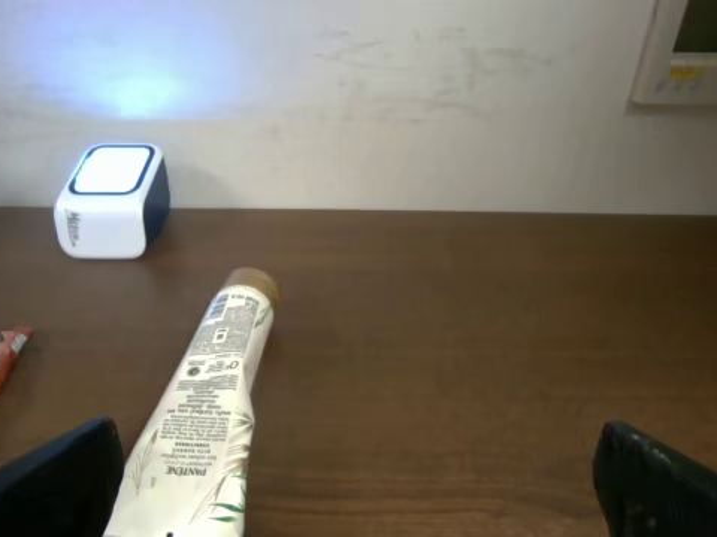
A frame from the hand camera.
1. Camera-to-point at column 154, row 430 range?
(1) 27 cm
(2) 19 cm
(1) 27 cm
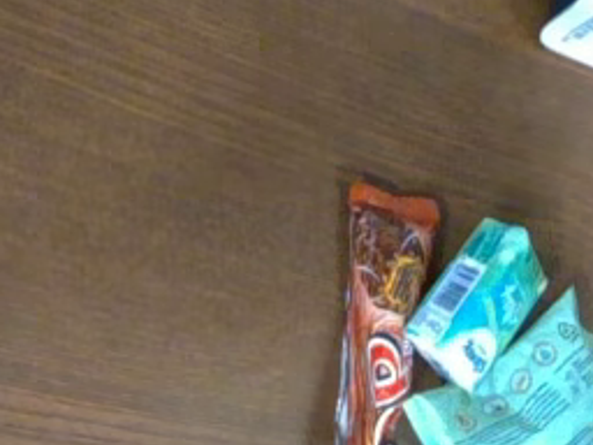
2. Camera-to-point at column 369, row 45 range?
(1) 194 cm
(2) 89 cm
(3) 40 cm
(3) 40 cm
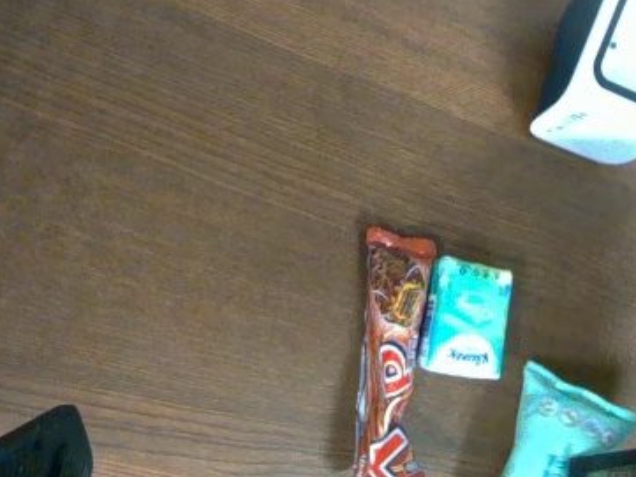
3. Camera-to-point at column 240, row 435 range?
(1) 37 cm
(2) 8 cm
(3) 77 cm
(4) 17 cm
(1) 37 cm
